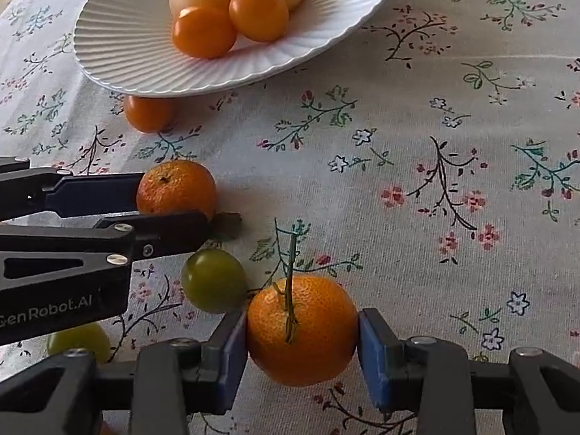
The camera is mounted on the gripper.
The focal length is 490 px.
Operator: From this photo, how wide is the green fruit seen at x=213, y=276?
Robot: Around 1.0 inches
